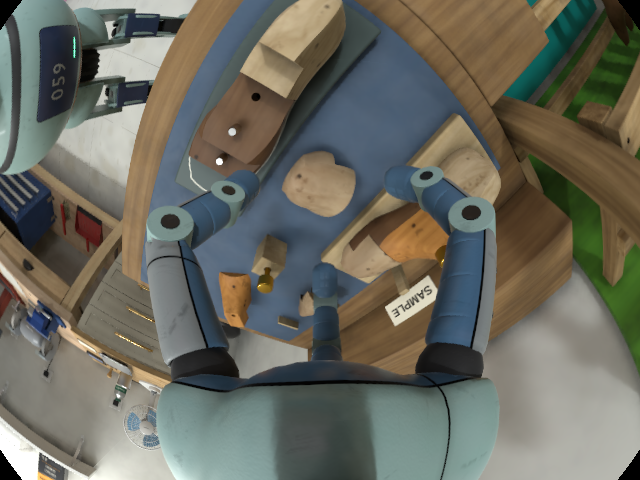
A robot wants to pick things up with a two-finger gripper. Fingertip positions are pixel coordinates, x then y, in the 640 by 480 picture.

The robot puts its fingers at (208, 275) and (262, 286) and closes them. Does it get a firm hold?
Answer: No

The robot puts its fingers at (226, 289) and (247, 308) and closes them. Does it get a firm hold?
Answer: No

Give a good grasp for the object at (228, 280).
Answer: [[216, 292], [255, 298]]

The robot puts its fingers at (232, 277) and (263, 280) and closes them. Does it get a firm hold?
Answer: No

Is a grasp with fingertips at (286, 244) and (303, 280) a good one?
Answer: No

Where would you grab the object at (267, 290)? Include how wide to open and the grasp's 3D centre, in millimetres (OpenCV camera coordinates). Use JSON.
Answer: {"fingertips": [[250, 263], [285, 269]], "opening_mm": 39, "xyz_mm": [-57, 29, 248]}

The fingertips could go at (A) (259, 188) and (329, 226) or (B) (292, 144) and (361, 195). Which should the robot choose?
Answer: B

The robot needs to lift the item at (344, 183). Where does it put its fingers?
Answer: [[282, 156], [352, 207]]

